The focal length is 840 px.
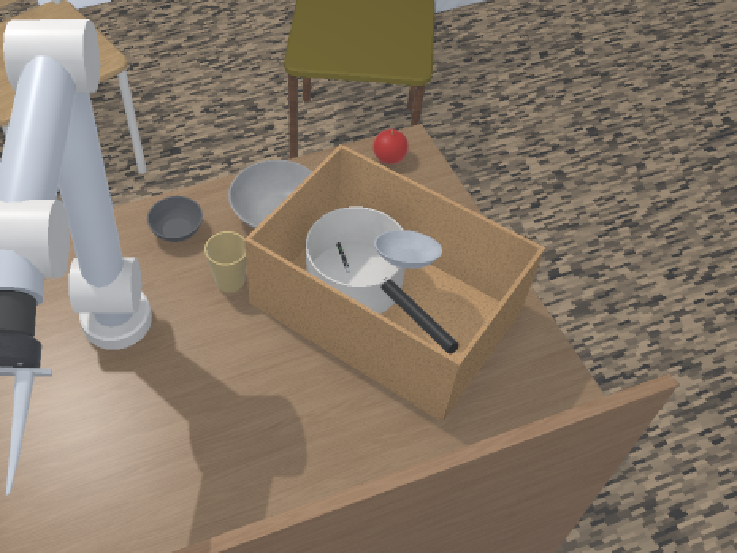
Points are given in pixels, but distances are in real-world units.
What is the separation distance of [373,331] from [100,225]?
42.6 cm

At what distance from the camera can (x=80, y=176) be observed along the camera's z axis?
3.629ft

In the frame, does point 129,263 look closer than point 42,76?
No

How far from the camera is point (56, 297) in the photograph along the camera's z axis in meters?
1.398

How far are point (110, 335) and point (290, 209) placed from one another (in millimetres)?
356

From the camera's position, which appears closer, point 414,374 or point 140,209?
point 414,374

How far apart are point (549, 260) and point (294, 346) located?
1489 millimetres

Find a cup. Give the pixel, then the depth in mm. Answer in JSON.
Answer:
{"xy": [227, 252], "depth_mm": 1425}

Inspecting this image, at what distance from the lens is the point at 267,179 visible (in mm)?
1566

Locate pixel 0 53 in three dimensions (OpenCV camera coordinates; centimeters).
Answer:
(-110.4, -67.4, 244.1)

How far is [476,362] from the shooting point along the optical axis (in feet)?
4.249

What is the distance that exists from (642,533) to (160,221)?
4.787ft

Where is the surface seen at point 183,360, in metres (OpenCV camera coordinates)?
(-0.301, 0.137, 1.341)

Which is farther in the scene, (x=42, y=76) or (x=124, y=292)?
(x=124, y=292)

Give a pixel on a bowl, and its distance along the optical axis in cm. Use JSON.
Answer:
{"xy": [408, 249], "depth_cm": 138.3}

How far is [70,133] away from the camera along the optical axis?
1.058 metres

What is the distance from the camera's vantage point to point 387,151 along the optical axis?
5.228ft

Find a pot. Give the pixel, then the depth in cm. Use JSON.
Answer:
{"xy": [365, 265], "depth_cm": 147.5}

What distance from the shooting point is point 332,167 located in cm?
142.2

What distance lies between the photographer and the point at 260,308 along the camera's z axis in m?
1.407
